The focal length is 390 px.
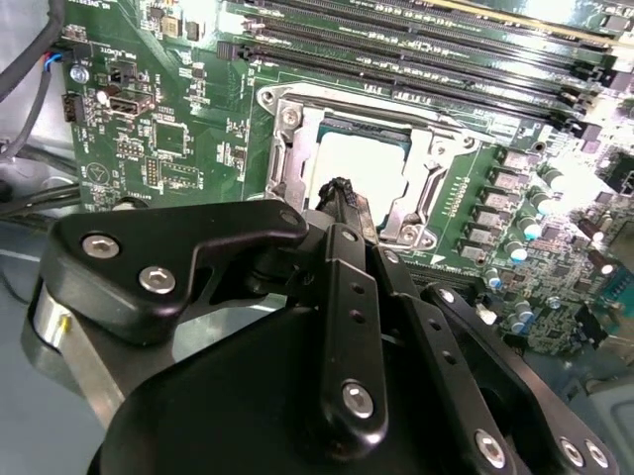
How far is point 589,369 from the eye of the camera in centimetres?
22.8

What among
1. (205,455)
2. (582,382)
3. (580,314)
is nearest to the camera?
(205,455)

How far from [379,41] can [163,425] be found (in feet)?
0.52

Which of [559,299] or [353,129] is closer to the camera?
[353,129]

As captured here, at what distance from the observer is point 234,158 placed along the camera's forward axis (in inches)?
7.76

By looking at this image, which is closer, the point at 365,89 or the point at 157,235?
the point at 157,235

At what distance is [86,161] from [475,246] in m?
0.21

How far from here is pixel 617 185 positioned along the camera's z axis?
7.04 inches

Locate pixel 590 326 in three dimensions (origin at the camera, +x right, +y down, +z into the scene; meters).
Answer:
(0.153, 0.051, 0.216)

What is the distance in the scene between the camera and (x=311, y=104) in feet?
0.57

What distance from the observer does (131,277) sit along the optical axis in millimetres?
70

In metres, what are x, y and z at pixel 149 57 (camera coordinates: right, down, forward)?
(-0.075, -0.079, 0.175)

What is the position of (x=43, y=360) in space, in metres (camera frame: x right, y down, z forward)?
(-0.056, 0.026, 0.079)

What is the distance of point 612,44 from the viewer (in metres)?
0.14

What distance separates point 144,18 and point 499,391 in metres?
0.19

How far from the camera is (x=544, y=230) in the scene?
202 mm

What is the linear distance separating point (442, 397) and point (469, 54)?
14.2cm

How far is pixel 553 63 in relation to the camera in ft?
0.52

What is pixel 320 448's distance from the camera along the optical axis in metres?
0.06

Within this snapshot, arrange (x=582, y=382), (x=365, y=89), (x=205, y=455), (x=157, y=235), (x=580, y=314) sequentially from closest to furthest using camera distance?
(x=205, y=455) < (x=157, y=235) < (x=365, y=89) < (x=582, y=382) < (x=580, y=314)

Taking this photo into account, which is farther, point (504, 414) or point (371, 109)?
point (371, 109)

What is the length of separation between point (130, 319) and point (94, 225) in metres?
0.02
